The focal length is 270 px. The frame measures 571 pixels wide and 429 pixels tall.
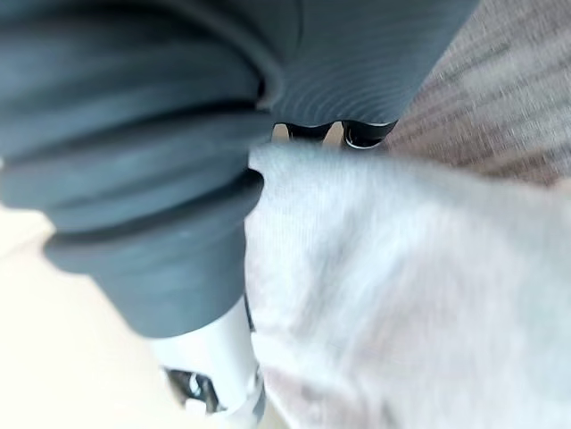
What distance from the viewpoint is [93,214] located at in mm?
52

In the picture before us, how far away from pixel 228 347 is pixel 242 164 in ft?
0.182

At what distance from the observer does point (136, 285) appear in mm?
64

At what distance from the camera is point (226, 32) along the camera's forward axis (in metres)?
0.052

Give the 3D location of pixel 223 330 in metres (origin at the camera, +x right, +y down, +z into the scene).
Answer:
(-0.016, 0.030, 0.078)

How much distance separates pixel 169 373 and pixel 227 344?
0.064 feet

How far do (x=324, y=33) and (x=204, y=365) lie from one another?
0.102 metres

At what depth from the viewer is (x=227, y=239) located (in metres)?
0.062

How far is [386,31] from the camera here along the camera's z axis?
0.083m

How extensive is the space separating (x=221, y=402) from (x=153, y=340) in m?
0.038

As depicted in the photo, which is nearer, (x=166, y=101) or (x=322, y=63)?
(x=166, y=101)

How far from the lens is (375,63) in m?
0.095

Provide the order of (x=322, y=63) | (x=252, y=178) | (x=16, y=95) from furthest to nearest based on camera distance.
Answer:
1. (x=322, y=63)
2. (x=252, y=178)
3. (x=16, y=95)

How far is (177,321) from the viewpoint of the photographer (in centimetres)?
7.1

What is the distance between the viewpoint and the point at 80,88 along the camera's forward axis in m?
0.043

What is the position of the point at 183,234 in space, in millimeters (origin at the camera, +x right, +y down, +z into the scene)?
(-20, 2, 57)

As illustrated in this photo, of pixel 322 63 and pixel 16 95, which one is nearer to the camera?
pixel 16 95

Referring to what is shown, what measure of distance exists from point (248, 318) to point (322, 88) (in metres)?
0.086

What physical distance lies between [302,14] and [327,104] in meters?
0.039

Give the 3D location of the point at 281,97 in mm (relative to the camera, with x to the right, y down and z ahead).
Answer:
(1, -43, 91)

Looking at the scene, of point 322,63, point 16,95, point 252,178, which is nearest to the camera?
point 16,95

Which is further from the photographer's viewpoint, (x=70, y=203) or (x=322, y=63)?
(x=322, y=63)

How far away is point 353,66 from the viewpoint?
9.3 centimetres
